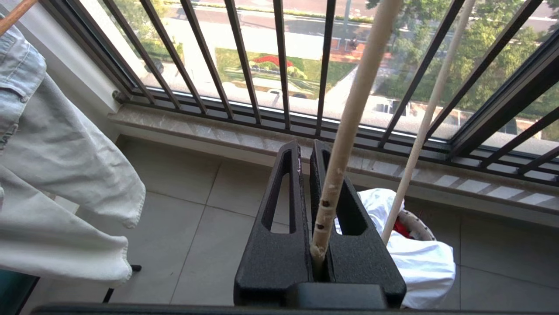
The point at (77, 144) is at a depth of 68 cm.
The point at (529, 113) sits 86 cm from the camera.
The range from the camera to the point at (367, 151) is 123 cm.
